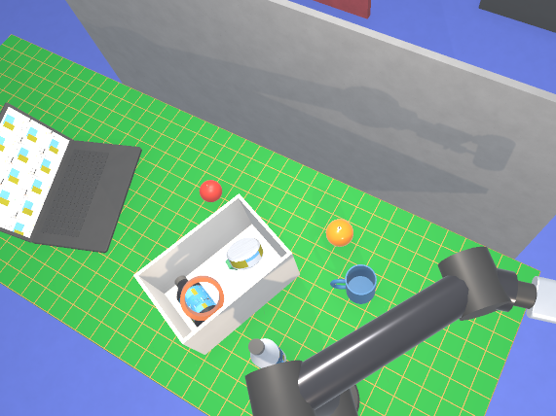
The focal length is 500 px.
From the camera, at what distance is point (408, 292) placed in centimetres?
120.4

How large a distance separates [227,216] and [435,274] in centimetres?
53.3

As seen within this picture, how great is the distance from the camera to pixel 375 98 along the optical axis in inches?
53.77

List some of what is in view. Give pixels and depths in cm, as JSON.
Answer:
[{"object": "can", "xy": [244, 253], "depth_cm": 118.4}, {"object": "mug", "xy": [358, 284], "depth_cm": 122.7}, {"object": "bottle", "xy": [265, 353], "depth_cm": 100.8}]

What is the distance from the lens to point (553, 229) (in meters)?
1.916

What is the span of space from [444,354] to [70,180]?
1.112 m

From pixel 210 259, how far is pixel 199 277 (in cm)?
19.7

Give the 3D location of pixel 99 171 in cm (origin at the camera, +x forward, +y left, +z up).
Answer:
(146.3, 50.7, 10.4)

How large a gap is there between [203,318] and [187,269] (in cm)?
20.5

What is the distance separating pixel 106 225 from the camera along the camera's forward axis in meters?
1.389

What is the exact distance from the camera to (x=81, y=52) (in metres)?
2.661

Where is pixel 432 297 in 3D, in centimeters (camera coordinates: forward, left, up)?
(89.1, -28.2, -16.4)

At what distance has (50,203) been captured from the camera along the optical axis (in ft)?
4.739

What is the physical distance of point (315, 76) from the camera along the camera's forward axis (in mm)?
1433

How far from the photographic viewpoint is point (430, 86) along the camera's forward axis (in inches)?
47.04
